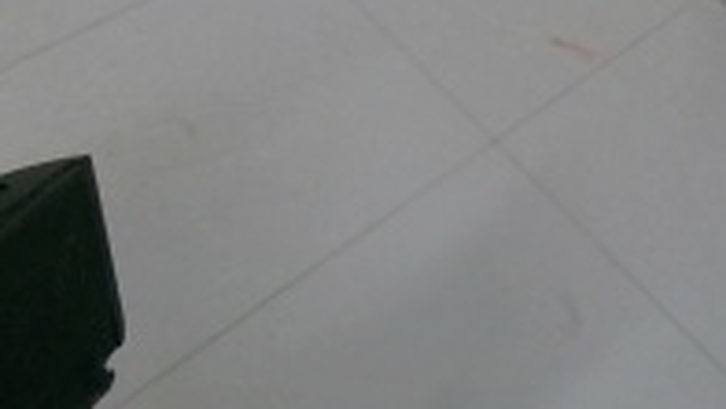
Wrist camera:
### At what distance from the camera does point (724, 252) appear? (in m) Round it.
Roughly 0.20 meters

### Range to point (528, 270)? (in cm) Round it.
Roughly 19 centimeters

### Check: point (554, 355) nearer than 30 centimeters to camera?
Yes

